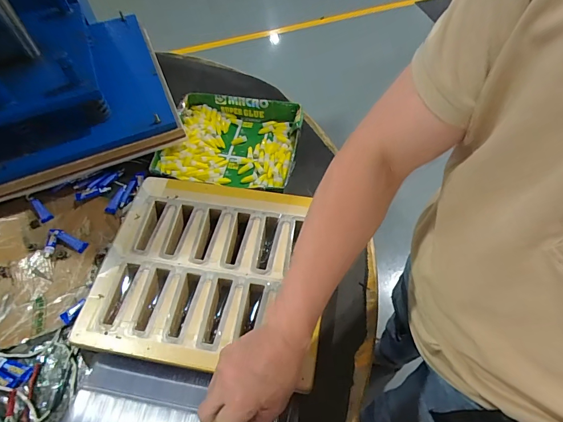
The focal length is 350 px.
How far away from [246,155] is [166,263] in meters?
0.276

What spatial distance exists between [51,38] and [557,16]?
0.773m

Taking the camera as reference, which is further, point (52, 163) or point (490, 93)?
point (52, 163)

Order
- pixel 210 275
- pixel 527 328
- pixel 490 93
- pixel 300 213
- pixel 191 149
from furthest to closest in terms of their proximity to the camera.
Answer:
pixel 191 149 → pixel 300 213 → pixel 210 275 → pixel 527 328 → pixel 490 93

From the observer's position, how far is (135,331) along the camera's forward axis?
1.589 feet

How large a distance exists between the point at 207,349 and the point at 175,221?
0.219 metres

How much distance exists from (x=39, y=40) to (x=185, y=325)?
1.892 ft

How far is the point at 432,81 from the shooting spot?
265mm

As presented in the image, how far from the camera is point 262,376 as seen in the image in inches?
14.08

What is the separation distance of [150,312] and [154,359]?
2.63 inches

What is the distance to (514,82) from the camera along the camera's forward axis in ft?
0.719

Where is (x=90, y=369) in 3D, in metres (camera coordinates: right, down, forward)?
(-0.269, 0.223, 0.494)

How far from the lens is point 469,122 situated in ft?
0.885

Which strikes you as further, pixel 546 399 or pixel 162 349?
pixel 162 349

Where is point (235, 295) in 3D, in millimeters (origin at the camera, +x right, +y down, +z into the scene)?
(-67, 124, 513)

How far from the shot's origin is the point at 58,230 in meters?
0.600

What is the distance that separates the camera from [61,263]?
58.2 centimetres

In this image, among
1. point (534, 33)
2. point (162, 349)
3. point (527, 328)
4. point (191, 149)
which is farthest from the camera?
point (191, 149)

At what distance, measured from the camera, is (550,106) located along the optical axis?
197 mm

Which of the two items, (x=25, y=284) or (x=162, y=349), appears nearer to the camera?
(x=162, y=349)

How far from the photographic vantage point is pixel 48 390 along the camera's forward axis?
481 mm

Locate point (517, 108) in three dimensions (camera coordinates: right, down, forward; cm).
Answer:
(14.8, -6.4, 22.0)

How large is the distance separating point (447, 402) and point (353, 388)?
0.156m
